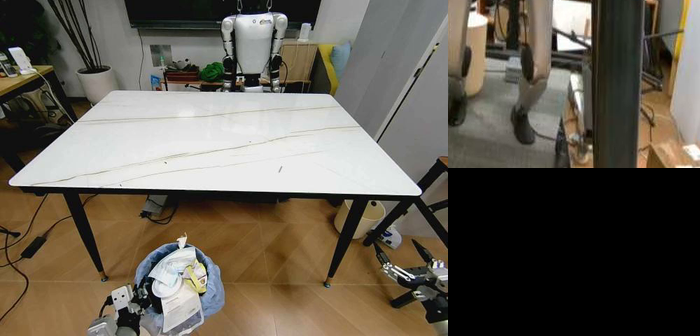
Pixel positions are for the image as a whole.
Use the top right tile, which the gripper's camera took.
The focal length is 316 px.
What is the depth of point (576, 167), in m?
1.316
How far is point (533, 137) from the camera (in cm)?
123.4
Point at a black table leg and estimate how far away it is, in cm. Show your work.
Position in the image: (617, 136)
Edges: (593, 125), (638, 125)
Span in the image = 638 − 593 = 45 px
Physical span ≈ 4.7 cm
Depth = focal length × physical span / span in the image = 316 × 4.7 / 45 = 33.0 cm
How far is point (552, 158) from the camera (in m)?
1.161
